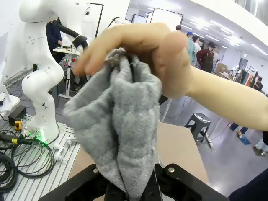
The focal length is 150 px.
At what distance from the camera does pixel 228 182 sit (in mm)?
1601

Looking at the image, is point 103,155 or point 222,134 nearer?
point 103,155

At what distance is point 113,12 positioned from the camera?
328.0cm

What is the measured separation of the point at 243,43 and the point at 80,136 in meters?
6.48

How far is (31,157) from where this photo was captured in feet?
1.94

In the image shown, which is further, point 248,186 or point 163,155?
point 163,155

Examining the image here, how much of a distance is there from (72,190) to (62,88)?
2.78 m

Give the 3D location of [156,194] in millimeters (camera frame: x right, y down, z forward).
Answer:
(12, 49, 73)

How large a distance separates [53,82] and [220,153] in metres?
2.48

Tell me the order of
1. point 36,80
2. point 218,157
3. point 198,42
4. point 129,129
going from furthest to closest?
1. point 198,42
2. point 218,157
3. point 36,80
4. point 129,129

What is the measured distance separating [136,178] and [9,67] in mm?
3291

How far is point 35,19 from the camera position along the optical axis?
45.1cm

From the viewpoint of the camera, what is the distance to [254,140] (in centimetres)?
270.5

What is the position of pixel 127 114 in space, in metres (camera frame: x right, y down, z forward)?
(-0.003, 0.005, 0.071)

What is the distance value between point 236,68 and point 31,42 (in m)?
6.24

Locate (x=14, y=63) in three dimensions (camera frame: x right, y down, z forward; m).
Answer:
(-2.450, -0.845, 2.333)

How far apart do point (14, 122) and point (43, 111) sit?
0.26m

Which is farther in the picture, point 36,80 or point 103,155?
point 36,80

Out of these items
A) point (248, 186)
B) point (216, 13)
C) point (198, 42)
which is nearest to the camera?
point (248, 186)

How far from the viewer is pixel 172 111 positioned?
2.98m

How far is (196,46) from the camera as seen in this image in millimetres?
3677

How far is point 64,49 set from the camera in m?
2.07

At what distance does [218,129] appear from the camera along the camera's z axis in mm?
2780
